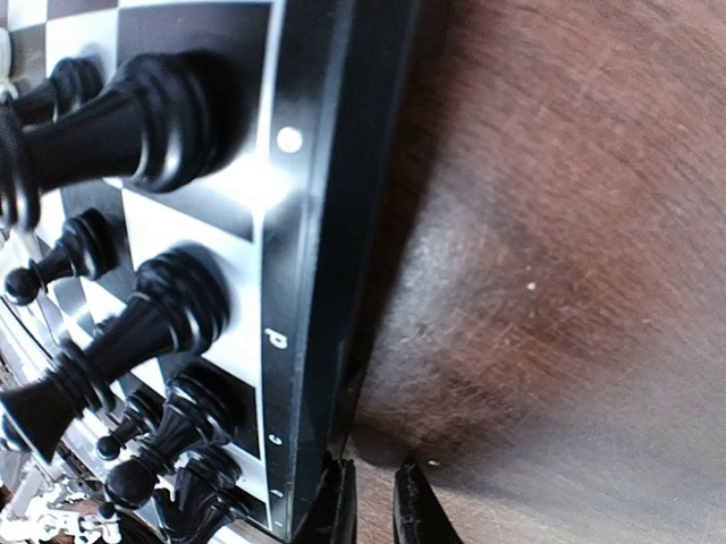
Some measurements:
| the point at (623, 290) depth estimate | 0.046 m |
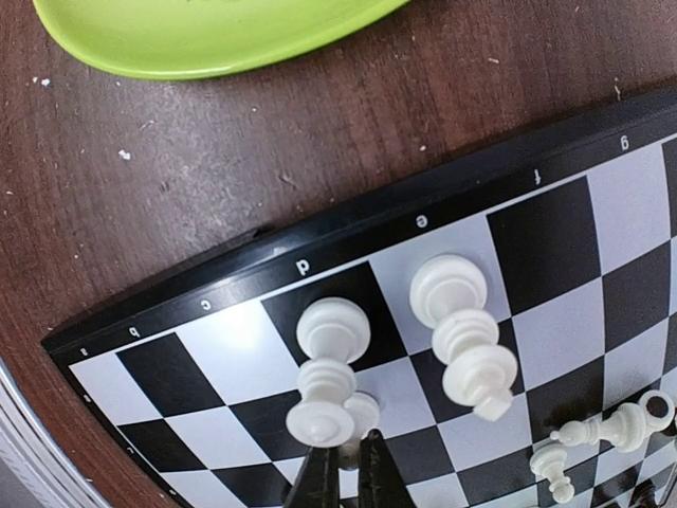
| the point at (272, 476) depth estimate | 0.121 m |
